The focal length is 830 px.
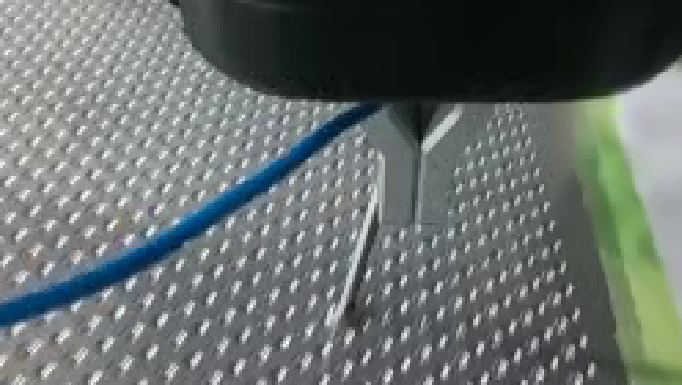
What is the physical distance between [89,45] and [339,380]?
32.9 centimetres

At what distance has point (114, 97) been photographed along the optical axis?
0.547m

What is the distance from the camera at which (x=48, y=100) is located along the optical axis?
0.527 metres

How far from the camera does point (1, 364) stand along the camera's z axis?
364 millimetres

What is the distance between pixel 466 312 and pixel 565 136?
0.239m

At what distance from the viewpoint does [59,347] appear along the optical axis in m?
0.376

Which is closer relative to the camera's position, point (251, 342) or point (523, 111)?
point (251, 342)

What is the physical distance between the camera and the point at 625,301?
1.608 ft

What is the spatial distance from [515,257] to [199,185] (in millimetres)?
193

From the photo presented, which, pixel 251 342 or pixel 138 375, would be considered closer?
pixel 138 375

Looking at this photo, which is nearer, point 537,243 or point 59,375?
point 59,375

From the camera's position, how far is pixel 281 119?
0.570 m

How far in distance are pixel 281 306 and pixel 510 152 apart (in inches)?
9.75

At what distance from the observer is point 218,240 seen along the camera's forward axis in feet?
1.496

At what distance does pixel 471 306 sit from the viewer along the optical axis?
0.458m

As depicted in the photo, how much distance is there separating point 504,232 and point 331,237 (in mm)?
115

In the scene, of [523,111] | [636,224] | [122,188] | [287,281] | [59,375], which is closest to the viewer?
[59,375]

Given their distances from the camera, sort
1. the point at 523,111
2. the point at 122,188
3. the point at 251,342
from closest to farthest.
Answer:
1. the point at 251,342
2. the point at 122,188
3. the point at 523,111

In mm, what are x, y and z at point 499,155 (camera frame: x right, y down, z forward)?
(113, -27, 593)

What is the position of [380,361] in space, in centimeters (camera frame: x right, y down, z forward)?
(1.9, 8.2, 41.0)

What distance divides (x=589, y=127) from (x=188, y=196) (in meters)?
0.340

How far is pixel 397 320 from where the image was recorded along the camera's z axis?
436mm

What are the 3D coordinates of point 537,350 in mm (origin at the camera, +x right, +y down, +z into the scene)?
(104, 83, 442)
